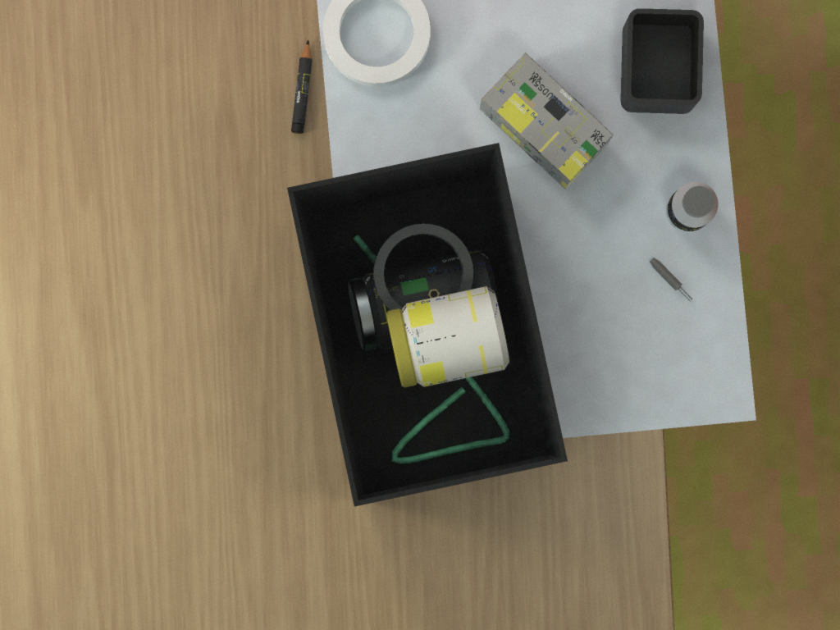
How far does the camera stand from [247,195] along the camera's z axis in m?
2.32

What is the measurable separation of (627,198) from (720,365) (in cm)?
19.5

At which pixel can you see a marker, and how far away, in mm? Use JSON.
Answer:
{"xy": [302, 91], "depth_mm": 2313}

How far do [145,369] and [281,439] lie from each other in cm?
15.6

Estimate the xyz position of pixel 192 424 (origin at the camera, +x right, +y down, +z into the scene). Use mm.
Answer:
(-231, 111, 2308)

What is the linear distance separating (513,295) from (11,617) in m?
0.60

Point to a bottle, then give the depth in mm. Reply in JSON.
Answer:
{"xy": [691, 207], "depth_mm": 2225}

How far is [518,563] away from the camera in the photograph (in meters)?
2.30

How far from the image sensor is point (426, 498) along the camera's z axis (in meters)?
2.30

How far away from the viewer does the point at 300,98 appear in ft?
7.59

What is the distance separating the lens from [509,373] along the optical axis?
7.569ft

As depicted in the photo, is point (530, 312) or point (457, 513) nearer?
point (530, 312)

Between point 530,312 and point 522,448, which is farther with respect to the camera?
point 522,448

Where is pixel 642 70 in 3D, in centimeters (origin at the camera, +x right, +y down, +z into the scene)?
(22.7, -24.9, 232.3)

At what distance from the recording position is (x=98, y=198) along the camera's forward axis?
232.1cm

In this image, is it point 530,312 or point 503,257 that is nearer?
point 530,312

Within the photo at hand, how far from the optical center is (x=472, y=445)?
2297mm

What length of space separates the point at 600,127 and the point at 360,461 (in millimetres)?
413

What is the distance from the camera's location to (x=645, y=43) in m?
2.32
